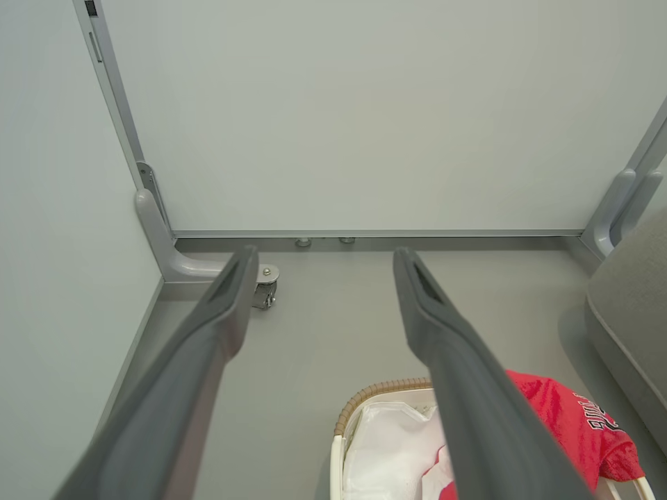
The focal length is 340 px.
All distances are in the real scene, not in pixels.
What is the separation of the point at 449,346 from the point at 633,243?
606 millimetres

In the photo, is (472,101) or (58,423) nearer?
(58,423)

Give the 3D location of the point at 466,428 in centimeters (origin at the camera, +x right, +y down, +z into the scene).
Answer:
(2.5, 3.4, 6.6)

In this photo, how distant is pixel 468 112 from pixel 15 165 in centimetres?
63.3

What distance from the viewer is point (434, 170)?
0.67 m

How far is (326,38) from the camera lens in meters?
0.50

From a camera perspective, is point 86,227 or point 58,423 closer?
point 58,423

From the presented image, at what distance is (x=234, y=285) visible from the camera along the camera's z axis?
8.7 centimetres

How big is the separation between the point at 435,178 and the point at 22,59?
63.1 centimetres

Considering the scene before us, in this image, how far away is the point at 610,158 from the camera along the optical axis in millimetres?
684

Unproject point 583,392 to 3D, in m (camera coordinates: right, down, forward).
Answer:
(0.422, 0.239, 0.582)

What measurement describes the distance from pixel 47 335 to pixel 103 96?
0.973 feet

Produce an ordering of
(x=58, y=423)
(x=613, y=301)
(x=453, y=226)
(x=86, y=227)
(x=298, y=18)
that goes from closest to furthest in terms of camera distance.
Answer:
(x=58, y=423) < (x=86, y=227) < (x=298, y=18) < (x=613, y=301) < (x=453, y=226)

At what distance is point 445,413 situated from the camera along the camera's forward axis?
0.07m

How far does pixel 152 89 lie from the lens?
51.7cm

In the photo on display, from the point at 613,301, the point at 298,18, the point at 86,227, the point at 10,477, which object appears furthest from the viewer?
the point at 613,301

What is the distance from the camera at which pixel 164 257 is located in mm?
575

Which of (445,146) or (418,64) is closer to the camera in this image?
(418,64)

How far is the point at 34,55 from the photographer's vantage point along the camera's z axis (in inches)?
11.43

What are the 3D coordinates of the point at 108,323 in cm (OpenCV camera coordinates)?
(-29.6, 9.7, 43.4)

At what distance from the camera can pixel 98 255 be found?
40.9 cm

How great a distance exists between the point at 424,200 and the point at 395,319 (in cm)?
25.1

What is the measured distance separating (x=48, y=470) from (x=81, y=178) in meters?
0.31
